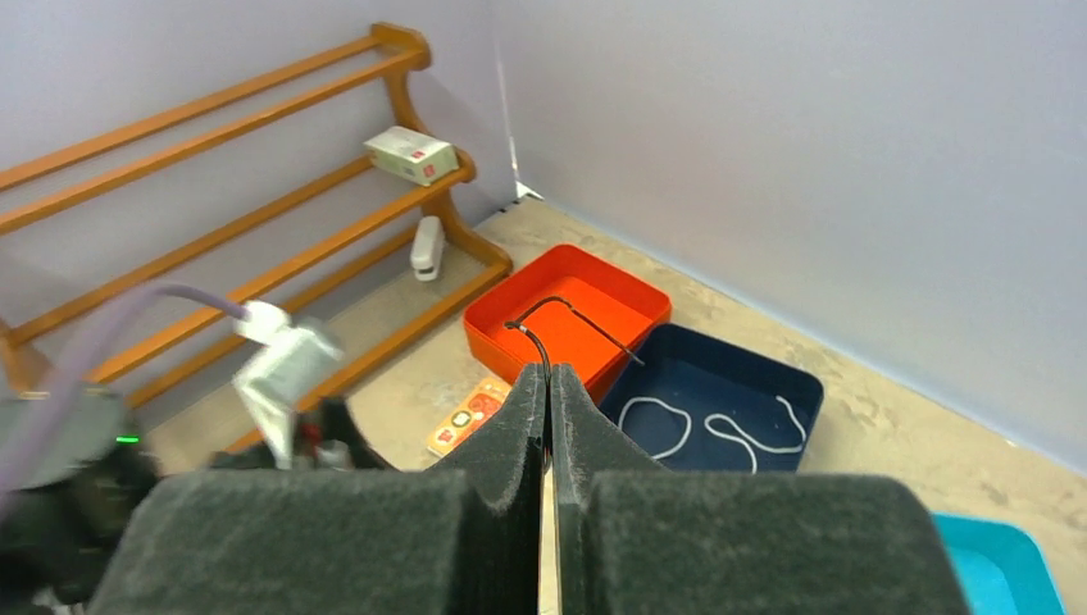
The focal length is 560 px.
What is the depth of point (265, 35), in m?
0.589
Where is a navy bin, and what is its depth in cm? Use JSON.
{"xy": [708, 377], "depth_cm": 62.3}
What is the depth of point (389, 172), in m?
0.745
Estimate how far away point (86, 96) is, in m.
0.509
